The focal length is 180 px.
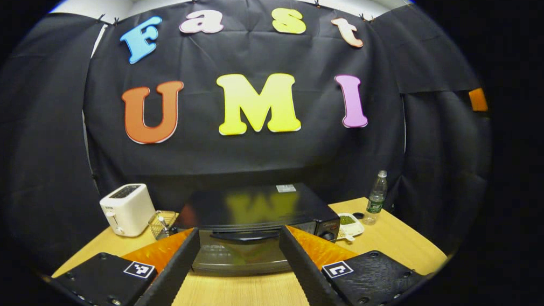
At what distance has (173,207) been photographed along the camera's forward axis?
0.596 m

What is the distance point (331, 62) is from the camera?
686 millimetres

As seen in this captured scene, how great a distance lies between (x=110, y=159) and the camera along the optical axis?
0.513 m

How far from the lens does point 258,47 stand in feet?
2.037

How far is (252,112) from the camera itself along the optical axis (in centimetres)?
63.5

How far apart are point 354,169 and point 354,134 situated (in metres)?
0.183

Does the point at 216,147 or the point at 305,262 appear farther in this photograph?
the point at 216,147

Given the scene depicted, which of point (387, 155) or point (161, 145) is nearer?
point (161, 145)

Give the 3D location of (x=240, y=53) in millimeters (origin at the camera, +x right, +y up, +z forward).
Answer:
(-113, 485, 609)

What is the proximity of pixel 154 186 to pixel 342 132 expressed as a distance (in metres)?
0.841

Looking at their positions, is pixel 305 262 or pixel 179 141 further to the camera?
pixel 179 141

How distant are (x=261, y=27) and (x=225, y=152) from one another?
691 millimetres

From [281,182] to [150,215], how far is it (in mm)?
535

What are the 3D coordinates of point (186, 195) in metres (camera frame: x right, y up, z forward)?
(-0.334, -0.195, 0.601)

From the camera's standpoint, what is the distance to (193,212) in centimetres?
30.7

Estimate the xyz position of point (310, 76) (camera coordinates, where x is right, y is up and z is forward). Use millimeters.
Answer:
(183, 380, 678)

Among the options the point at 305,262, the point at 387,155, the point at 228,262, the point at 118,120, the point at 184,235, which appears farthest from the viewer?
the point at 387,155

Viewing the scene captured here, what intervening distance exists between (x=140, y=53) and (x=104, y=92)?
28.1 cm

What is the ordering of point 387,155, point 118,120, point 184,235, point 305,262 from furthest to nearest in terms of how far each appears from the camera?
point 387,155, point 118,120, point 184,235, point 305,262

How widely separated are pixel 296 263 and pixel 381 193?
483 millimetres

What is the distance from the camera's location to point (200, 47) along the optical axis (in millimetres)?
566

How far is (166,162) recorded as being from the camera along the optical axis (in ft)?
1.882

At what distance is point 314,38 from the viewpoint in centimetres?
66.1
